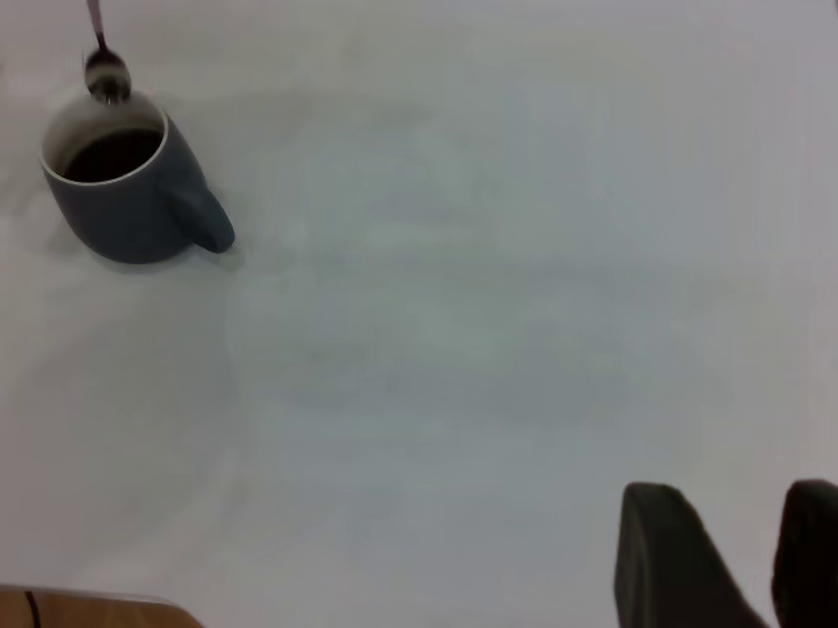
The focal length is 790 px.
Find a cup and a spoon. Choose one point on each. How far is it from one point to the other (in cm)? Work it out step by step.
Cup: at (138, 216), depth ≈ 52.2 cm
Spoon: at (106, 72), depth ≈ 53.3 cm
Gap in the image plane ≈ 10.0 cm
Depth gap = 53.3 − 52.2 = 1.1 cm
Distance = √(gap in the image plane² + depth gap²) = √(10.0² + 1.1²) = 10.1 cm
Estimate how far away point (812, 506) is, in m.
0.117
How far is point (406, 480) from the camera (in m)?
0.486
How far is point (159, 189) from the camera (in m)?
0.514
